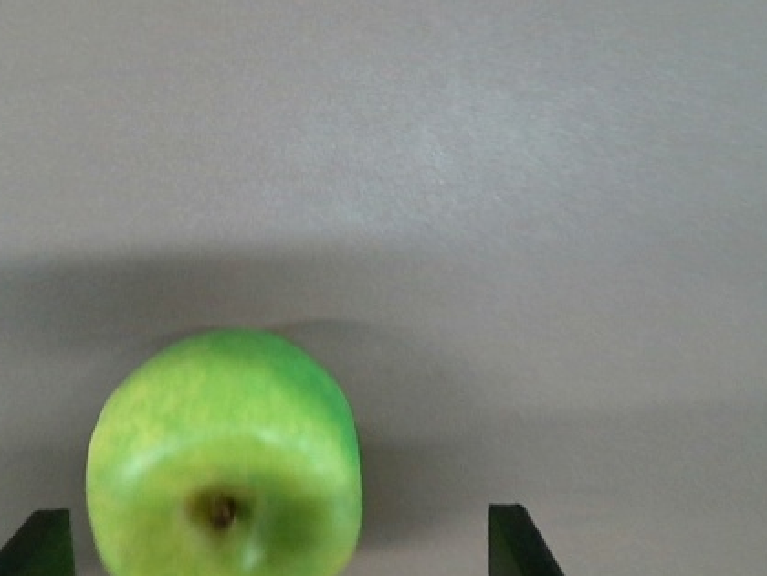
What's the spacing between the jaw tips and the green apple? No need to be exact. Tell me briefly.
Roughly 22 millimetres.

